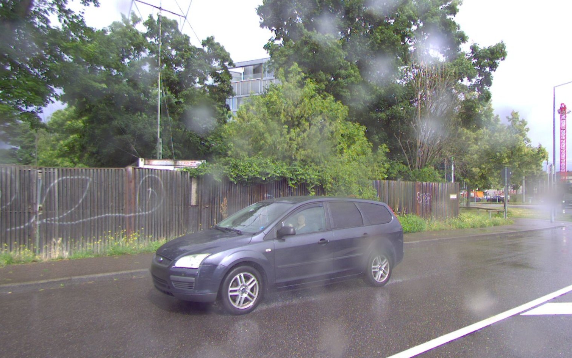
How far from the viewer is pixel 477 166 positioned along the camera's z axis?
116 feet

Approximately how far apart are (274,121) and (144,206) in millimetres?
7411

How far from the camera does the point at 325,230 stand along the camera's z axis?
18.3 feet

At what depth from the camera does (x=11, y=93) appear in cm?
1291

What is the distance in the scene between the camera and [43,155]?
4001 cm

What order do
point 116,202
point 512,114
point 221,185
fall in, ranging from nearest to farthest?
point 116,202
point 221,185
point 512,114

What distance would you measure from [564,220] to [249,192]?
790 inches

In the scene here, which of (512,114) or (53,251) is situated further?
(512,114)

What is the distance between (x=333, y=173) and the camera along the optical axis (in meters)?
13.3

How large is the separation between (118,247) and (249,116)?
8.34 m

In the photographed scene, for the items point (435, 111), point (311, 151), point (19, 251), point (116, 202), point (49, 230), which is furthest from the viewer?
point (435, 111)

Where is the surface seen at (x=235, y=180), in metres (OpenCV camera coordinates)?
(-1.50, 0.05, 11.24)

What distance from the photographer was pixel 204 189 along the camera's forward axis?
10.7 metres

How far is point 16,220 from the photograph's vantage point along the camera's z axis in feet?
26.4

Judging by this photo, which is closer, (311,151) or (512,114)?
(311,151)

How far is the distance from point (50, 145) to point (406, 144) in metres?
40.8

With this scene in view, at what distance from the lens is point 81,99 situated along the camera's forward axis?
27.1 metres

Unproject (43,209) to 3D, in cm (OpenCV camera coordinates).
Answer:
(-544, 65, 838)

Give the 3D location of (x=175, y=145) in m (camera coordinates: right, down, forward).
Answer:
(-8.25, -2.41, 27.84)

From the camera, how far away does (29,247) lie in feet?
27.1

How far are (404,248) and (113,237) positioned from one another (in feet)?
22.3

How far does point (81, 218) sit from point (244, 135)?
805cm

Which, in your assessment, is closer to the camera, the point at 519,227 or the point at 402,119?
the point at 519,227
